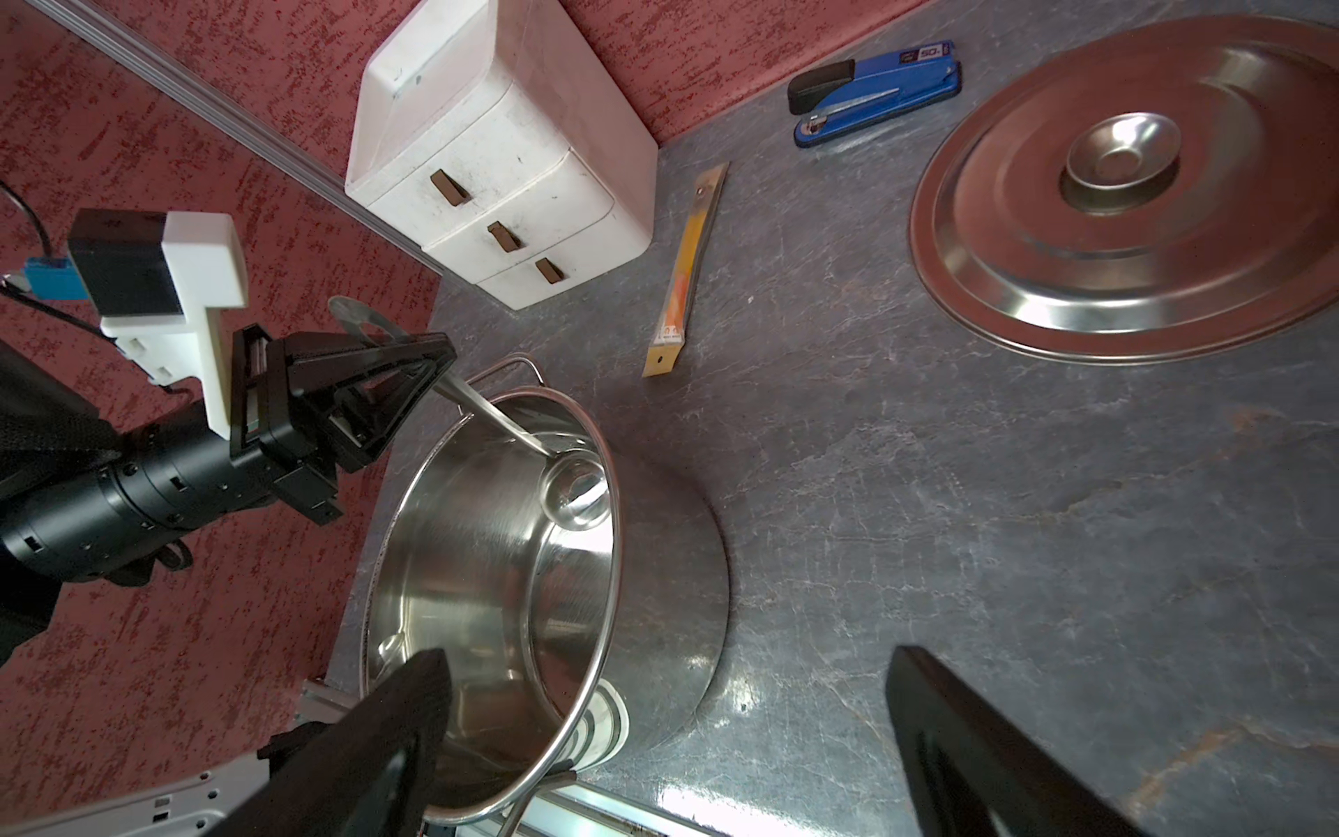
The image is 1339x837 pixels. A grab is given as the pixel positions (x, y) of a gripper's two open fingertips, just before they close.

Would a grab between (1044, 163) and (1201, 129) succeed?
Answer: Yes

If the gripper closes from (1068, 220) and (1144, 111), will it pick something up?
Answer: Yes

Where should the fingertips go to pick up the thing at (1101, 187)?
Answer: [[1042, 173], [1204, 161]]

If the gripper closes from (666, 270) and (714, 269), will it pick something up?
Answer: Yes

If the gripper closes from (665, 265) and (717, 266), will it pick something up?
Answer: Yes

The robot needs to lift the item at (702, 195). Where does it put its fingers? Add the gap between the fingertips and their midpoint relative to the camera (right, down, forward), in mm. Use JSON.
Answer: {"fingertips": [[668, 272], [711, 268]], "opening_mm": 59, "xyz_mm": [32, -154, 544]}

